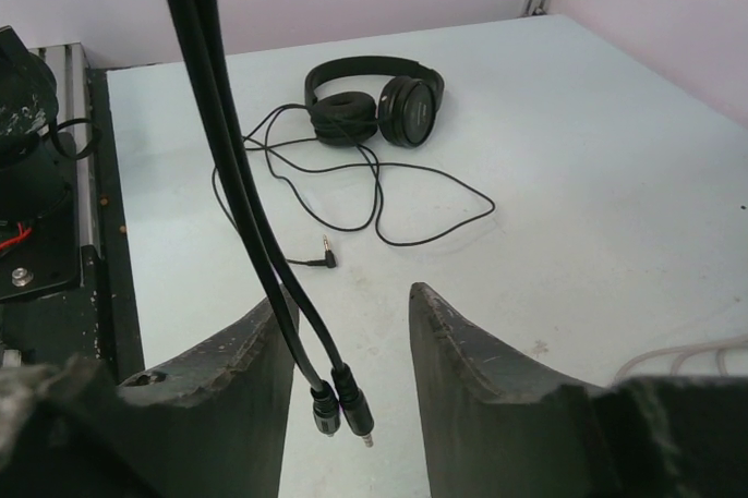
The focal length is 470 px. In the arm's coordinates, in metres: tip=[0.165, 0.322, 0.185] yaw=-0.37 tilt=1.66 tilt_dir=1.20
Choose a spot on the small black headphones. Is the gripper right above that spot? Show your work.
Small black headphones: pixel (348, 119)
Going straight down, the gripper lands at: (339, 478)
Gap right in the picture ≈ 0.002 m
Gap up in the picture ≈ 0.308 m
Picture right, in the arm's axes = (cos(yaw), sin(yaw)) = (cos(-0.37), sin(-0.37)) = (0.932, -0.362)
Picture up, in the arm's axes = (-sin(yaw), cos(yaw)) = (0.362, 0.932)
Move = gap right × picture right + gap up × picture up = 0.002 × (0.932, -0.362) + 0.308 × (0.362, 0.932) = (0.113, 0.286) m
Target = tip + move = (0.165, 0.322) + (0.113, 0.286) = (0.278, 0.608) m
Length of the move = √(0.113² + 0.286²) = 0.308 m
Lined up (within 0.02 m)? 0.308 ≥ 0.02, so no
